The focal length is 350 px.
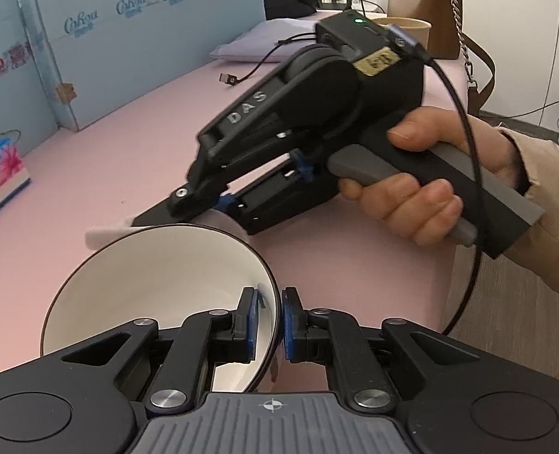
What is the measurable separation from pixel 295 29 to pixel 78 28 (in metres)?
0.376

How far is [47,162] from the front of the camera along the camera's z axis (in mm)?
372

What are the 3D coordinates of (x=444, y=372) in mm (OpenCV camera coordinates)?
(37, 32, 66)

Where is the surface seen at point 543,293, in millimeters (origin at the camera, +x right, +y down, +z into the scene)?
(913, 238, 924)

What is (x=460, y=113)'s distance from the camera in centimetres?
14.9

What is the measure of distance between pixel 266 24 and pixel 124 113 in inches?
13.82

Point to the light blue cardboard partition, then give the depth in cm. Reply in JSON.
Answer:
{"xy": [135, 22], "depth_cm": 42.6}

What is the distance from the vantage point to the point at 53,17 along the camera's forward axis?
1.044ft

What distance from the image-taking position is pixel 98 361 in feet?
0.256

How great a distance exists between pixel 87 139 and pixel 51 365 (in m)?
0.423

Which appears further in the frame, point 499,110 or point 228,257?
point 499,110

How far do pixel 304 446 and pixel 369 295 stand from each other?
0.152 meters

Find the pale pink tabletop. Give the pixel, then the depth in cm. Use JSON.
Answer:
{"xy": [89, 166], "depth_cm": 34.6}

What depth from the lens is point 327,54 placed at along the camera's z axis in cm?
14.9

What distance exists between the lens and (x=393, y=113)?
0.611 feet

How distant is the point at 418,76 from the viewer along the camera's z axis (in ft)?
0.584

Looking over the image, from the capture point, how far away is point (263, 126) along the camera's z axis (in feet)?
0.520

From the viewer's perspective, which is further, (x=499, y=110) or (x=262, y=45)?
(x=499, y=110)
